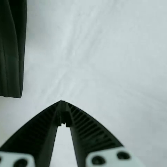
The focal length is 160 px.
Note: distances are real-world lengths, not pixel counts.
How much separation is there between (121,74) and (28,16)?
0.11 metres

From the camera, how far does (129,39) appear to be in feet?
0.53

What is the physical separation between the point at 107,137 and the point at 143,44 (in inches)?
4.43

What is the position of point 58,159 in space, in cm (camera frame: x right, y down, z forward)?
(-3.6, 11.2, 23.2)

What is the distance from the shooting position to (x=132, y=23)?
155 millimetres

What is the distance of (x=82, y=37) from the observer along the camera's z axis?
0.514 ft

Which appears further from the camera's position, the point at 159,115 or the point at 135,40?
the point at 159,115

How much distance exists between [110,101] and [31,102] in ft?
0.31

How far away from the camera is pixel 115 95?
18.9cm

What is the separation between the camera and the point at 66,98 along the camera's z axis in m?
0.19

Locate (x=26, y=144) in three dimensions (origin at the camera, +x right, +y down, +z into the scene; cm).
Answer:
(-3.0, 3.2, 8.2)

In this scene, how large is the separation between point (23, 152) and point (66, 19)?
0.12 metres

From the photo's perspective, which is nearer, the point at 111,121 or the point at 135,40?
the point at 135,40

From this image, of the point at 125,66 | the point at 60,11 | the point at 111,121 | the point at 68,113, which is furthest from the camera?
the point at 111,121

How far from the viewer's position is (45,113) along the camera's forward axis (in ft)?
0.37

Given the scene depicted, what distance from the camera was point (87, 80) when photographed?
17.8cm

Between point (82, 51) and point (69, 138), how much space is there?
12.1cm

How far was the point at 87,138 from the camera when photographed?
89 mm

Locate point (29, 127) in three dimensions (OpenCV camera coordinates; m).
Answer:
(-0.034, 0.027, 0.095)

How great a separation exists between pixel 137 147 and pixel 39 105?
151 mm

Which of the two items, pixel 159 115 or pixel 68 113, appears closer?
pixel 68 113

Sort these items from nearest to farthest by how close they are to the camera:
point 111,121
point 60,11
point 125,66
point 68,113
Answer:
1. point 68,113
2. point 60,11
3. point 125,66
4. point 111,121

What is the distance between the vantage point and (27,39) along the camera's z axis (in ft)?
0.50
